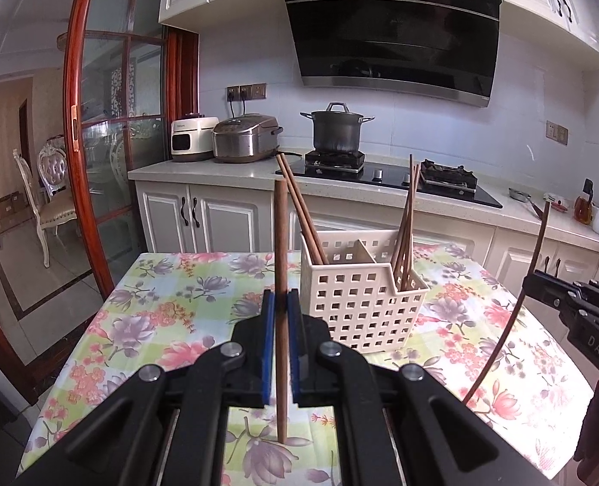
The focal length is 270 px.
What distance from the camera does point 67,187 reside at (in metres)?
2.179

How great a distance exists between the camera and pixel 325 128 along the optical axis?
0.938 metres

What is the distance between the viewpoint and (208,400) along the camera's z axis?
0.054m

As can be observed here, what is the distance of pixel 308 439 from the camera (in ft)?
0.721

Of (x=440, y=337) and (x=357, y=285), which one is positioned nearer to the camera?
(x=357, y=285)

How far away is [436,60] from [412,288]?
1.054m

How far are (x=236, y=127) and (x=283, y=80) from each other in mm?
456

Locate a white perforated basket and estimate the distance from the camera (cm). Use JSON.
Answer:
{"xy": [362, 294], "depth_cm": 27.4}

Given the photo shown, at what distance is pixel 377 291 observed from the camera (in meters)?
0.275

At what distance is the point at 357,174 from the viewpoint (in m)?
0.924

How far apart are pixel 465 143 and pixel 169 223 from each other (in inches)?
58.34

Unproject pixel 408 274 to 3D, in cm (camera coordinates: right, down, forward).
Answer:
(14.4, 4.2, 32.6)

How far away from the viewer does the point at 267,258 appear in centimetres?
55.9

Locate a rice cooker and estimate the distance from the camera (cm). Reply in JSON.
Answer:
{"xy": [246, 137], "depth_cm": 105.9}

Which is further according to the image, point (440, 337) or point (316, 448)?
point (440, 337)

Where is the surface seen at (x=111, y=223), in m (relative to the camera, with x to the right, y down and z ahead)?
(-1.030, -0.102, 1.194)

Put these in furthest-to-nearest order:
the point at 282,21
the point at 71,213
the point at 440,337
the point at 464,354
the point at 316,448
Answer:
the point at 71,213
the point at 282,21
the point at 440,337
the point at 464,354
the point at 316,448

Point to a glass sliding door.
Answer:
[119, 135]

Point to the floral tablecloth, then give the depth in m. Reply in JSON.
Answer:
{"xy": [162, 320], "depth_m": 0.364}

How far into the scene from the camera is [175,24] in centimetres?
98.4

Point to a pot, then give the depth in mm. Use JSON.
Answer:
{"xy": [336, 129], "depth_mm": 922}

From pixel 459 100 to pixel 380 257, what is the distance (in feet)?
3.513
